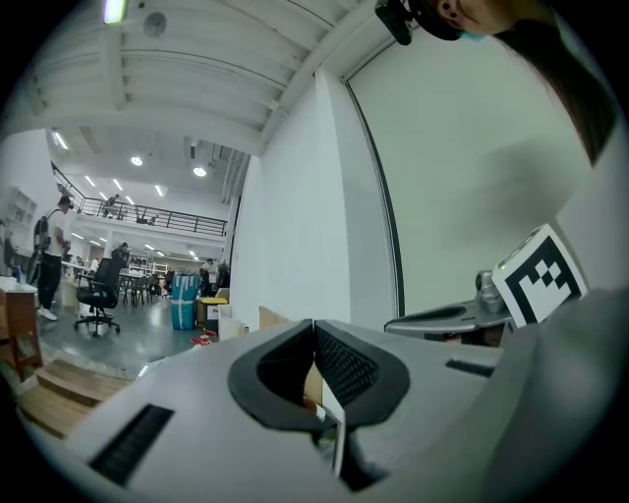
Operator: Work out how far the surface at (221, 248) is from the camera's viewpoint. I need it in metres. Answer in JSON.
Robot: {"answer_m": 5.472}
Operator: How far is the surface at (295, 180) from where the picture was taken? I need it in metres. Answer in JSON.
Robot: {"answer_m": 0.684}
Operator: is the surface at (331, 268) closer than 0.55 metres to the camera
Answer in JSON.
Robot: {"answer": true}
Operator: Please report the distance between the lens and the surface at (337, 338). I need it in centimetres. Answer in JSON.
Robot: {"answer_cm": 8.0}
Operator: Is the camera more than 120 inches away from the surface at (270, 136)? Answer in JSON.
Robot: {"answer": false}
